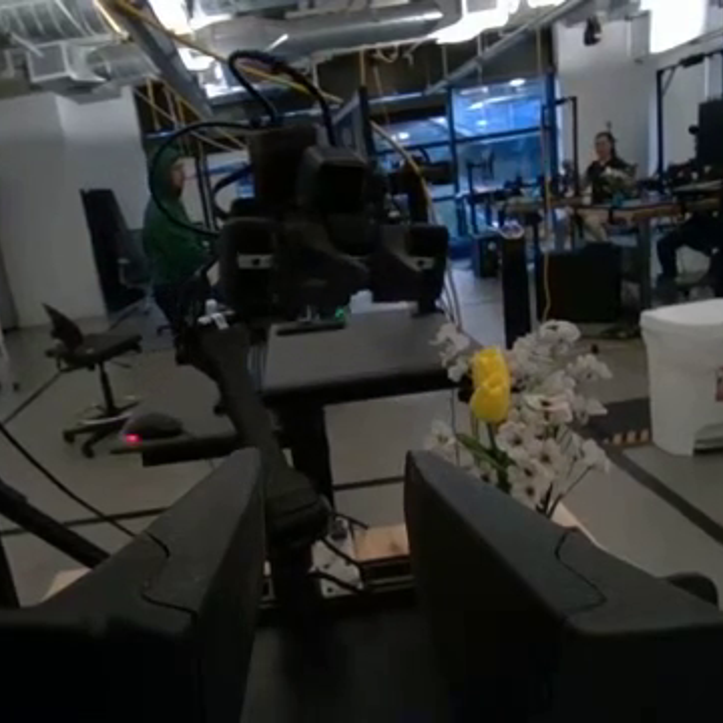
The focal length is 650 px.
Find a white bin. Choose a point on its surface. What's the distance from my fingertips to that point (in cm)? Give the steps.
Where the fingertips would meet: at (340, 475), depth ~ 10.9 cm
White bin: at (705, 334), depth ~ 257.6 cm
Forward = object depth - fingertip depth = 257.6 - 10.9 = 246.7 cm
Right of the fingertips ~ 170.0 cm
Down from the fingertips ~ -13.7 cm
Straight-line distance = sqrt(forward**2 + right**2 + down**2) = sqrt(246.7**2 + 170.0**2 + (-13.7)**2) = 299.9 cm
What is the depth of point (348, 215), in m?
0.484
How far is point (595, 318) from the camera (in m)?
4.835
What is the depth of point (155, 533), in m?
0.073
